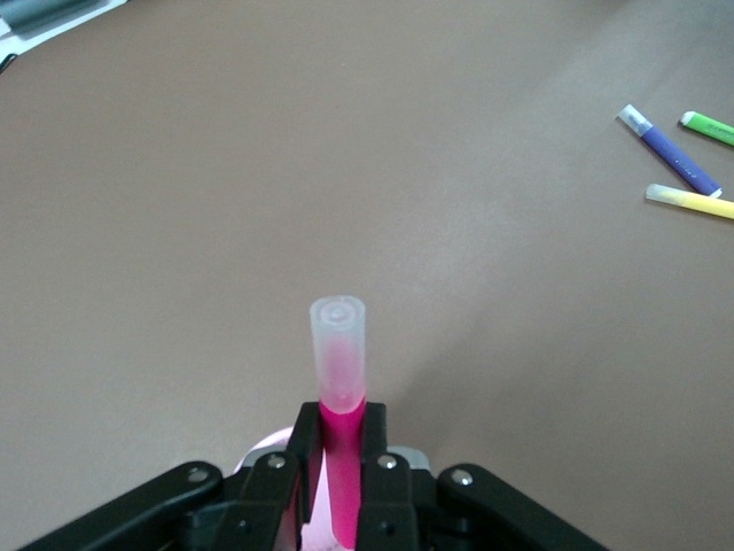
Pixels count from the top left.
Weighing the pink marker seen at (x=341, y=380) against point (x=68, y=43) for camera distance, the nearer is the pink marker seen at (x=341, y=380).
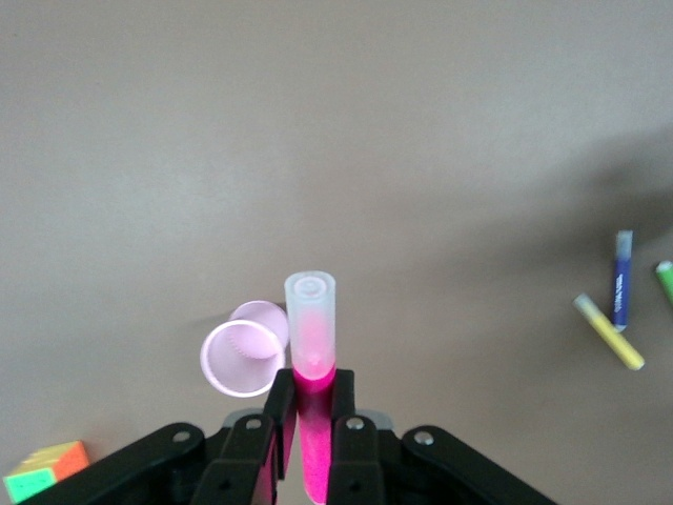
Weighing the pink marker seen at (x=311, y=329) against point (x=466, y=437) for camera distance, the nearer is the pink marker seen at (x=311, y=329).
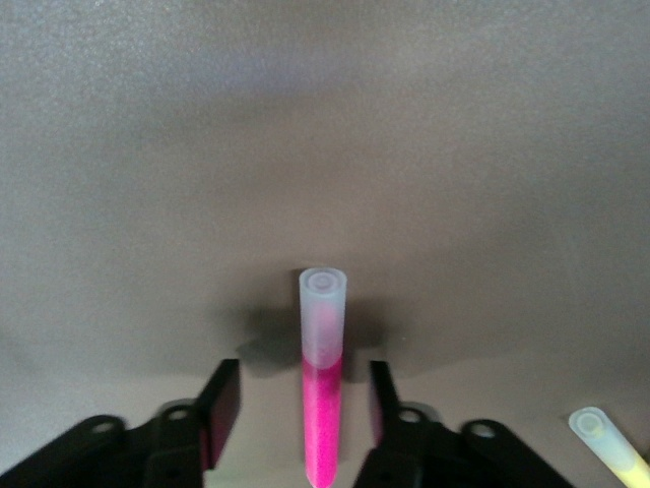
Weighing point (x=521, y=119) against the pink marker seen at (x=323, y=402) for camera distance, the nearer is point (x=521, y=119).
